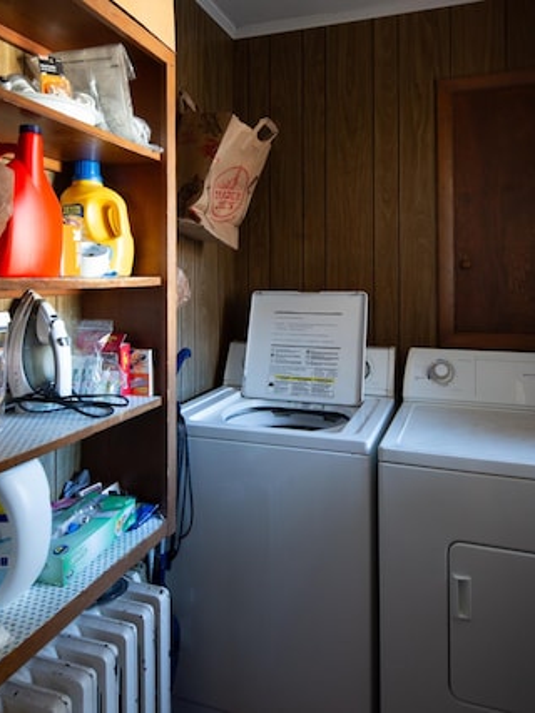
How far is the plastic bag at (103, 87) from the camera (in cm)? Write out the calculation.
Opposite edges: (90, 47), (143, 145)
Physical size across the line of sight ≈ 25.3 cm
Size in the image = √((143 − 90)² + (145 − 47)²) = 111 px
Focal length ≈ 560 px
Depth = focal length × physical size ÷ size in the image = 560 × 25.3 ÷ 111 = 127.6 cm
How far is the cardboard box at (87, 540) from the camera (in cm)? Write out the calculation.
Opposite edges: (37, 580), (134, 497)
Physical size across the line of sight ≈ 29.8 cm
Size in the image = √((134 − 37)² + (580 − 497)²) = 128 px
Depth = focal length × physical size ÷ size in the image = 560 × 29.8 ÷ 128 = 130.4 cm
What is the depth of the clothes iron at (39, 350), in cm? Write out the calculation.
Opposite edges: (36, 292), (39, 396)
Physical size across the line of sight ≈ 23.9 cm
Size in the image = √((39 − 36)² + (396 − 292)²) = 104 px
Depth = focal length × physical size ÷ size in the image = 560 × 23.9 ÷ 104 = 128.7 cm
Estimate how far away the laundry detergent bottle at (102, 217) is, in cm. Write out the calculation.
Opposite edges: (72, 175), (133, 265)
Physical size across the line of sight ≈ 26.3 cm
Size in the image = √((133 − 72)² + (265 − 175)²) = 109 px
Depth = focal length × physical size ÷ size in the image = 560 × 26.3 ÷ 109 = 135.1 cm
